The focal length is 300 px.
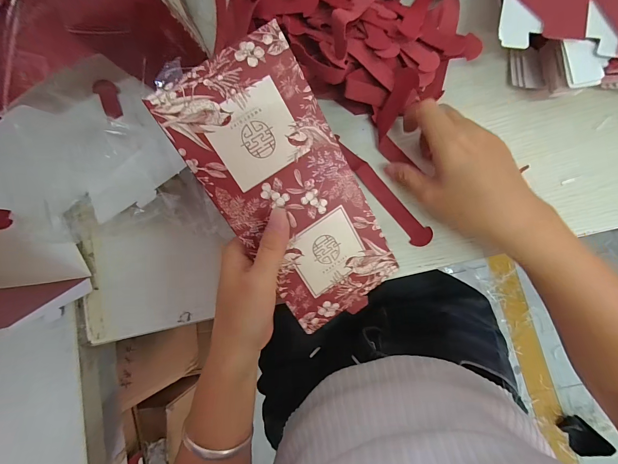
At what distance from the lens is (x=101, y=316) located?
11.68 inches

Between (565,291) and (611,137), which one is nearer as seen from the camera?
(565,291)

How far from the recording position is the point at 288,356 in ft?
1.33

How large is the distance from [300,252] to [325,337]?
196 millimetres

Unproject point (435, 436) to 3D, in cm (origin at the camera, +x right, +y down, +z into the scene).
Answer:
(10.5, 16.9, 25.2)

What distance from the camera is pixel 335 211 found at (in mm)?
239

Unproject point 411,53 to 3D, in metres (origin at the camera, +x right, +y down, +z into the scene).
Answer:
(0.085, -0.148, 0.252)

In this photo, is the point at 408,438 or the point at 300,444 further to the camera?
the point at 300,444

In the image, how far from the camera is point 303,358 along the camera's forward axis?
1.276 ft

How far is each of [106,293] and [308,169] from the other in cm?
23.8

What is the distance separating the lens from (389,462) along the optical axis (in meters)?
0.24

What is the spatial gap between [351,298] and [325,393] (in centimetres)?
12.6

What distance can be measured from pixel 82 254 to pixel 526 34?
436mm

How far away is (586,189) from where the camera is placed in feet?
0.88

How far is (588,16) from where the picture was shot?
23.9 cm

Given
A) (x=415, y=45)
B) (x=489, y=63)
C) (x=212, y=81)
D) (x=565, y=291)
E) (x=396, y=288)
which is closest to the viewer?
(x=212, y=81)

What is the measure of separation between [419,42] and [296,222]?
18.6 centimetres

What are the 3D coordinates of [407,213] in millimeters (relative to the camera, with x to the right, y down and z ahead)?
(91, -17, 281)

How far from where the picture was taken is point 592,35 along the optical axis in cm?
23.8

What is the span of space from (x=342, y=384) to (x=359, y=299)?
0.11 metres

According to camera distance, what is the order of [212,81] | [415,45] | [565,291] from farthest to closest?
[415,45] > [565,291] > [212,81]

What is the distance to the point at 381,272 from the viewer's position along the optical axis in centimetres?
26.6
